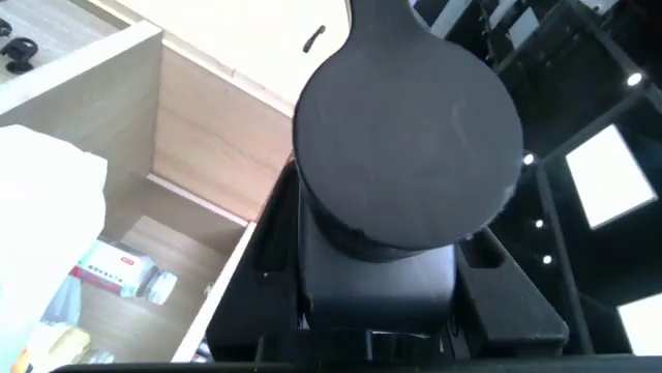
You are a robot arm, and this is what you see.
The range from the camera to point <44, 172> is 26cm.
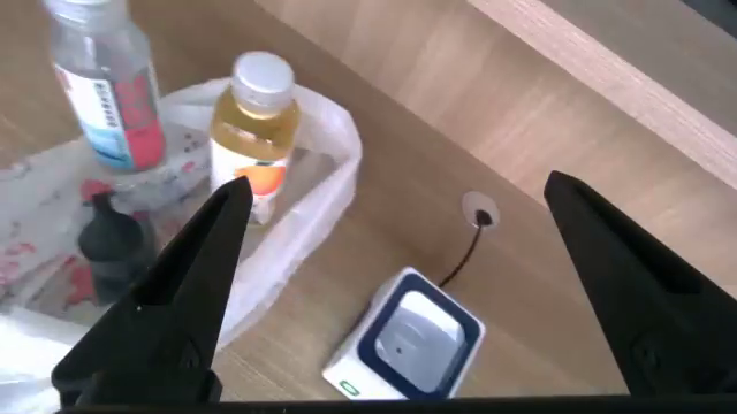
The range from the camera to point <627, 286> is 9cm.
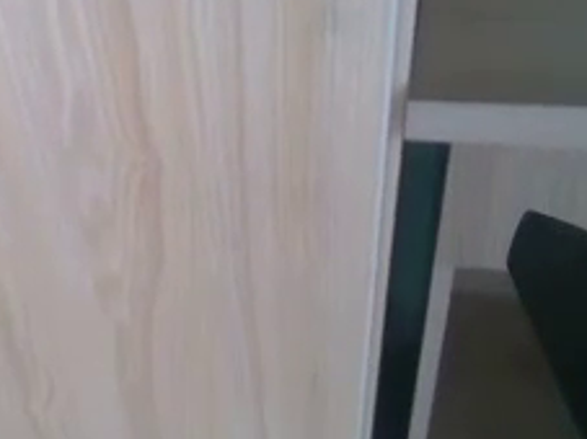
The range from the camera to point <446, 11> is 59cm.
